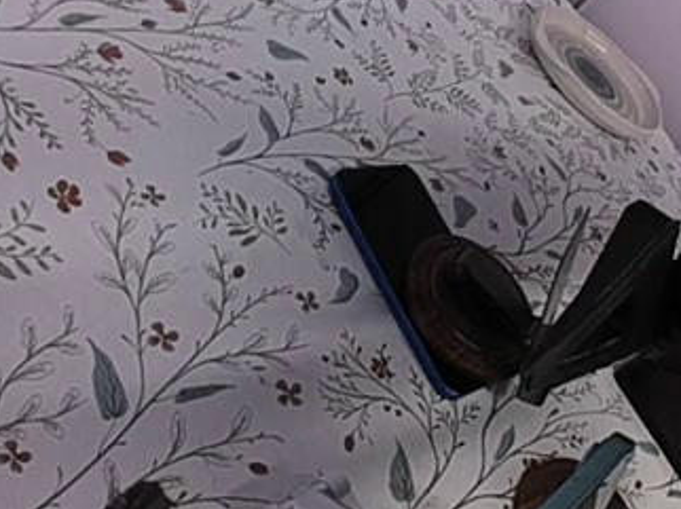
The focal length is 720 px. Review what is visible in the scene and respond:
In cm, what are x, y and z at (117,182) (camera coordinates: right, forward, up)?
(-10.9, 33.9, 3.2)

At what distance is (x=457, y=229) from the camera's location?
0.47m

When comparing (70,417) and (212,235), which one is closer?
(70,417)

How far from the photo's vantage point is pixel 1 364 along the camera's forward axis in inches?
10.29

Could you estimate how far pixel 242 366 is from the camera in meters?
0.32

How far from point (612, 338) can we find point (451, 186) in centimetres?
24.2

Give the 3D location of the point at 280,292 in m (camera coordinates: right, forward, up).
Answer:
(-0.030, 0.358, -0.019)

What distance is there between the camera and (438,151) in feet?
1.65

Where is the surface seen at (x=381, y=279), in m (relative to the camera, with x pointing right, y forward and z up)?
(0.022, 0.393, -0.014)

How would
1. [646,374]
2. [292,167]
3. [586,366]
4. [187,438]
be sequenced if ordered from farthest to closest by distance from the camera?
[646,374]
[292,167]
[187,438]
[586,366]

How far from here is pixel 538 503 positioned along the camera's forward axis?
353 millimetres

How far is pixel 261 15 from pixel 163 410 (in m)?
0.29

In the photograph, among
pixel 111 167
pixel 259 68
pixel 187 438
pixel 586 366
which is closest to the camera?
pixel 586 366

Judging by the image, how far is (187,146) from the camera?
1.239 ft

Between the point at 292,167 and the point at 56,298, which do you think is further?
the point at 292,167

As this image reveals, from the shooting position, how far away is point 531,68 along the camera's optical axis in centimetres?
67.3

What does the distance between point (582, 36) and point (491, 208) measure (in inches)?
14.81

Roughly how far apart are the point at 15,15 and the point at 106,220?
0.13 metres

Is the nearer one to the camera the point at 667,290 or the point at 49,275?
the point at 667,290

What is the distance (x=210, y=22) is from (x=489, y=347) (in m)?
0.27

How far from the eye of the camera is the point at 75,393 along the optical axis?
273 millimetres

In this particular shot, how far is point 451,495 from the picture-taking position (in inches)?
13.43

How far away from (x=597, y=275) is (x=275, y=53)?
294 mm
